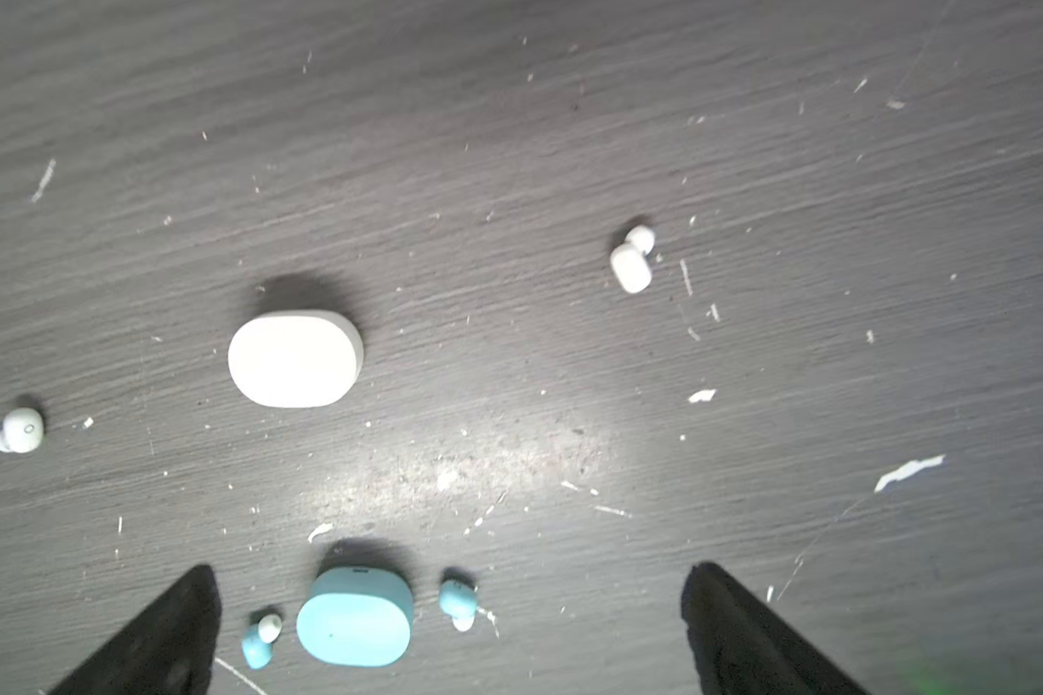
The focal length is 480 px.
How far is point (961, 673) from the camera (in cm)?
26.4
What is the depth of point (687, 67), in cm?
20.9
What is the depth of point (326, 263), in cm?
23.2
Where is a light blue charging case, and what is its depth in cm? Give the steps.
Position in the image: (357, 610)
Endpoints: (300, 611), (411, 621)
Apparent size = √((411 − 300)² + (621 − 611)²) = 111 px
Real size ≈ 5.7 cm
Distance = focal length × real size / apparent size = 480 × 5.7 / 111 = 24.6 cm
